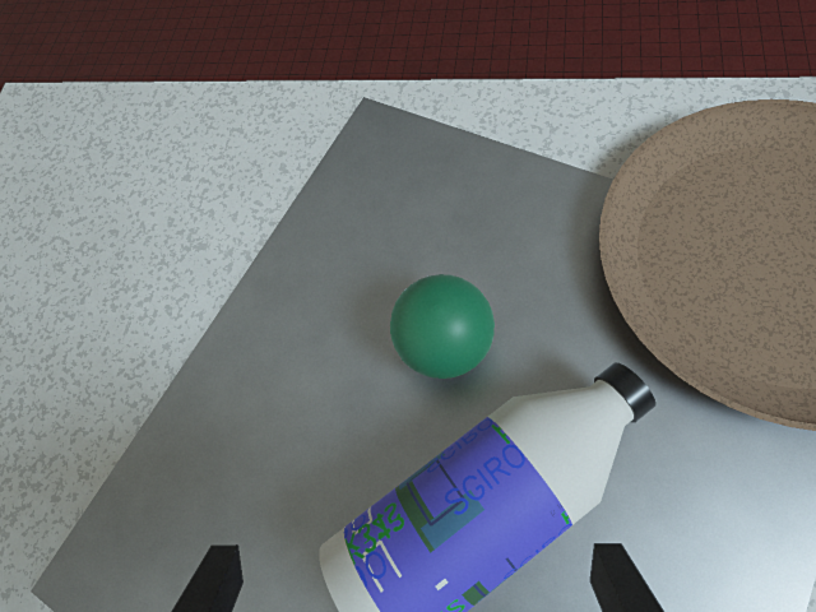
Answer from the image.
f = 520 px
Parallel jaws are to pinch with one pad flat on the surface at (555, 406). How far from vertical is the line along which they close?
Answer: 43 degrees.
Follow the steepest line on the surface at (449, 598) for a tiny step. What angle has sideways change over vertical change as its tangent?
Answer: 46 degrees.
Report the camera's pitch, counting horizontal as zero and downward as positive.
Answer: 67 degrees.
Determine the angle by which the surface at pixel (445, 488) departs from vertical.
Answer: 63 degrees.
